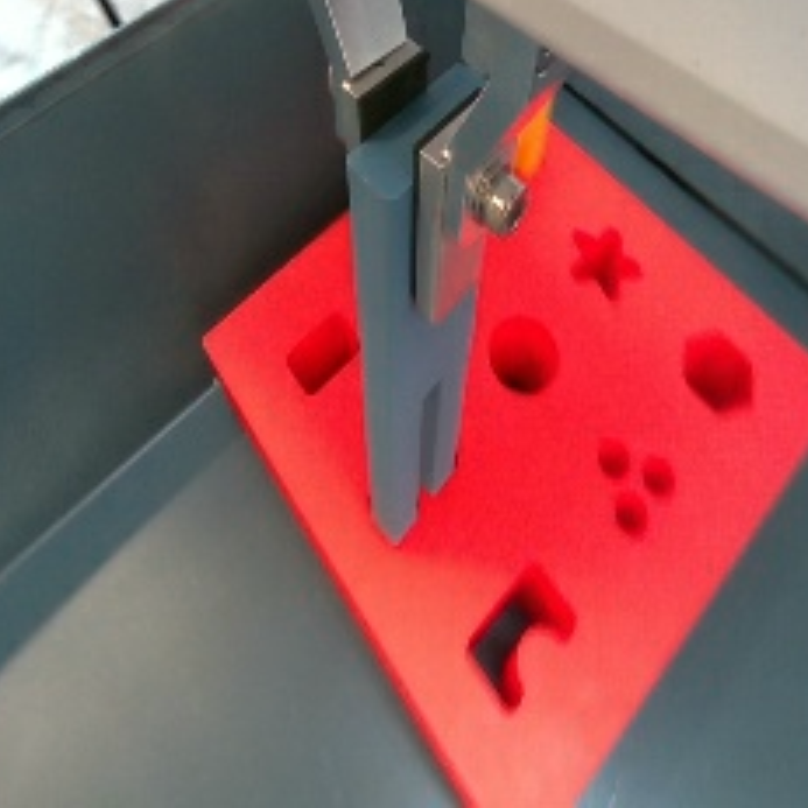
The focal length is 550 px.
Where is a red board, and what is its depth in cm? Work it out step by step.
Location: (634, 421)
Edge pixels: (353, 610), (686, 246)
Apparent span = √((686 - 353)² + (610 - 246)²) = 493 px
Physical span ≈ 22.8 cm
Distance from the camera = focal length × physical span / apparent span = 550 × 22.8 / 493 = 25.4 cm
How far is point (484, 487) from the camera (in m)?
0.248
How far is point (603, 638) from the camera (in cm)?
22.1
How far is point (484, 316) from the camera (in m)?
0.285
